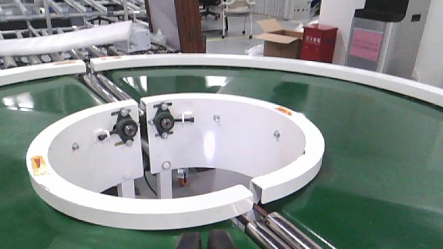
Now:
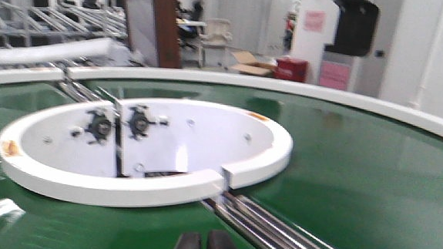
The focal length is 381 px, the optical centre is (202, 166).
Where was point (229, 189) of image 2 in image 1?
[259, 203]
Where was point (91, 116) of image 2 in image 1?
[116, 116]
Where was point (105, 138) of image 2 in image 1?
[131, 138]
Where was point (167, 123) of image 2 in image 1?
[192, 119]
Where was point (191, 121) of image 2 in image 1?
[217, 116]
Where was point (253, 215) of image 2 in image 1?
[285, 234]
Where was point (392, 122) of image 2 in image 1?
[432, 108]
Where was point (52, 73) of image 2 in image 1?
[74, 66]
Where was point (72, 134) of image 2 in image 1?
[98, 138]
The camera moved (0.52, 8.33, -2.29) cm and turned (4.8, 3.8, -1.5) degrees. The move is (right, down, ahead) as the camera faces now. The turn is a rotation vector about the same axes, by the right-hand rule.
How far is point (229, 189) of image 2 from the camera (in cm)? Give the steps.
Match in image 1: (259, 203)
Lens distortion: small
Without the rotation = (259, 203) rotated by (-4.8, -3.8, 1.5) degrees = (232, 236)
Disparity in y = 236 - 189 = 47 px
Pixels from centre = 236 - 166 = 70 px
Depth = (focal length * move down - pixels from centre * move ahead) / disparity = (381 * 8.33 - 70 * (-2.29)) / 47 = (3173.73 - (-160.3)) / 47 = 3334.03 / 47 = 70.9 cm
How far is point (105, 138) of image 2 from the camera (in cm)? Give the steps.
Match in image 1: (131, 138)
Lens distortion: small
Without the rotation = (131, 138) rotated by (-4.8, -3.8, 1.5) degrees = (105, 168)
Disparity in y = 168 - 138 = 30 px
Pixels from centre = 168 - 166 = 2 px
Depth = (focal length * move down - pixels from centre * move ahead) / disparity = (381 * 8.33 - 2 * (-2.29)) / 30 = (3173.73 - (-4.58)) / 30 = 3178.31 / 30 = 105.9 cm
